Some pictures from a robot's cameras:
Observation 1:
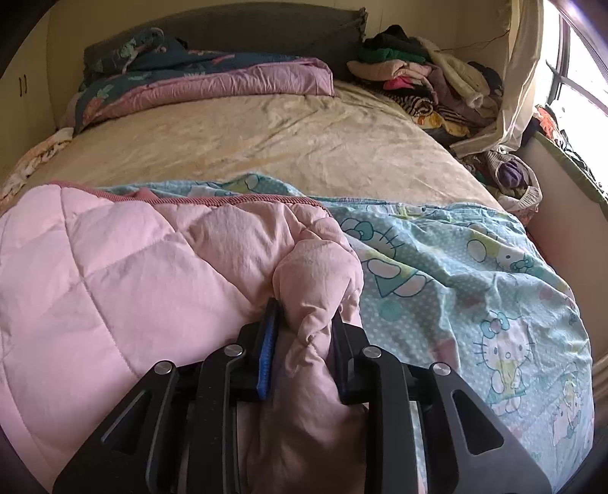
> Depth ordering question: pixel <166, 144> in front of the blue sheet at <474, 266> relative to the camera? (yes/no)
no
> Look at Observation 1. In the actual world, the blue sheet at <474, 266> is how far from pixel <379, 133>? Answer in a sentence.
That's roughly 39.2 cm.
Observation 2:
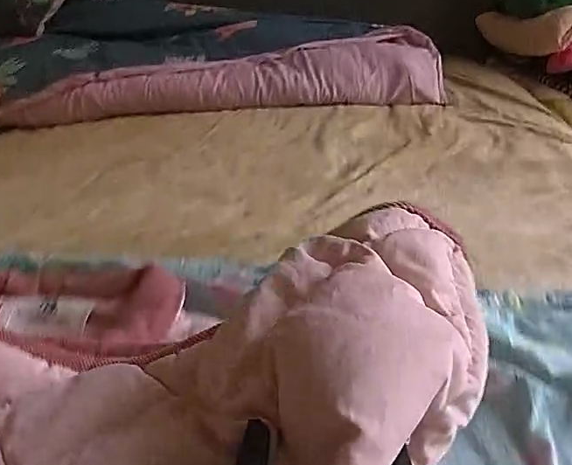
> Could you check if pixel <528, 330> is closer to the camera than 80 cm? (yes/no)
yes
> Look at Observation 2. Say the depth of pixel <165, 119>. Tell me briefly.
105.8 cm from the camera.
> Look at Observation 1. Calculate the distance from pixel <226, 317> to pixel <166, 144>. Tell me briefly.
Straight line: 43.9 cm.
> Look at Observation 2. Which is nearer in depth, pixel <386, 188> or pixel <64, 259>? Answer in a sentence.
I'd say pixel <64, 259>.
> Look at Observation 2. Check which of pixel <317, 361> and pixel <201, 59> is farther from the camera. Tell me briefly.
Farther: pixel <201, 59>
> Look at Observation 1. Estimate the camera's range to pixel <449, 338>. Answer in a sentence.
It's roughly 15.0 cm from the lens.
